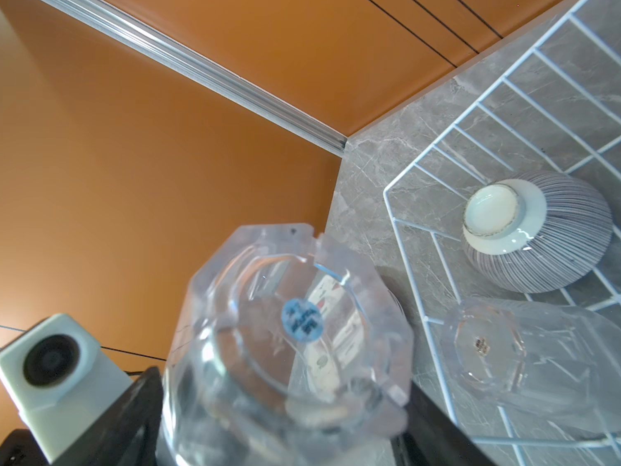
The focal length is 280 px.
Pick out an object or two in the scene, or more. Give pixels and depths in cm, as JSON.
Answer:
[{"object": "striped bowl", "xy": [542, 234], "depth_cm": 26.8}]

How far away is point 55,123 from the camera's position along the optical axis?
49.9 cm

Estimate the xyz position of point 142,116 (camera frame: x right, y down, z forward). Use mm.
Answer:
(-385, -248, 579)

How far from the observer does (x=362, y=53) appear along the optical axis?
21.19 inches

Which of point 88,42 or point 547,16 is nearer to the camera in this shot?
point 547,16

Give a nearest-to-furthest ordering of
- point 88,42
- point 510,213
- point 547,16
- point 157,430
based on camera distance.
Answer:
point 157,430 → point 510,213 → point 547,16 → point 88,42

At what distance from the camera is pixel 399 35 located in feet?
1.613

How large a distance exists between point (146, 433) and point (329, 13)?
1.883 feet

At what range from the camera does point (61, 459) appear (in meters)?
0.055

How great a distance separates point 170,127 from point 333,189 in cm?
45.5

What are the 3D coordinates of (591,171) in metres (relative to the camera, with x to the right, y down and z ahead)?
(0.265, -0.056, 0.307)

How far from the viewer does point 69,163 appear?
1.666 feet

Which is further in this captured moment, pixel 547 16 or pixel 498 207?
pixel 547 16

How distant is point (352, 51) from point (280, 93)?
0.218m

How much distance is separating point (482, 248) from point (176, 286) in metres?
0.564

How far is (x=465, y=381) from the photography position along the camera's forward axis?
9.14 inches

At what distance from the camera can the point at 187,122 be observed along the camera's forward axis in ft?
2.051

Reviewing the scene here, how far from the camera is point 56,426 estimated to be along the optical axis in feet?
0.385
